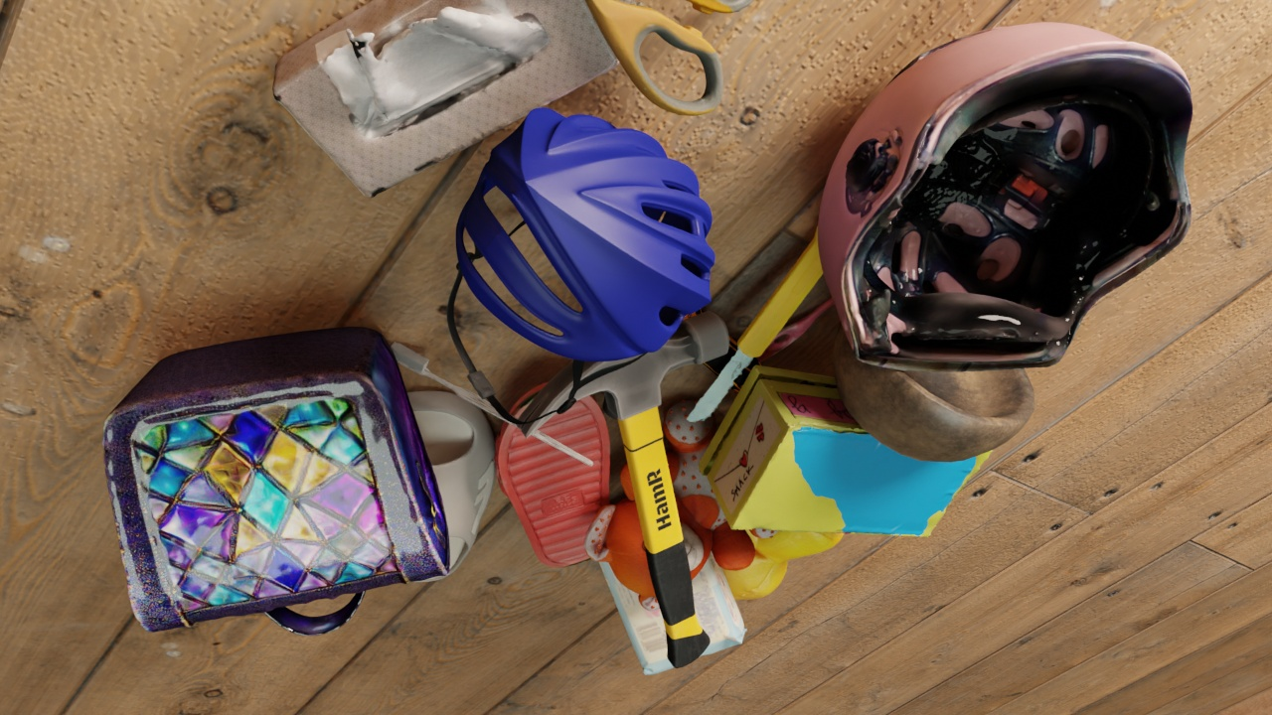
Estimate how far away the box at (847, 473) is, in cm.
78.9
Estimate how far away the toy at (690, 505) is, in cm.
83.5
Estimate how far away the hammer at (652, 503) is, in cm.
73.7
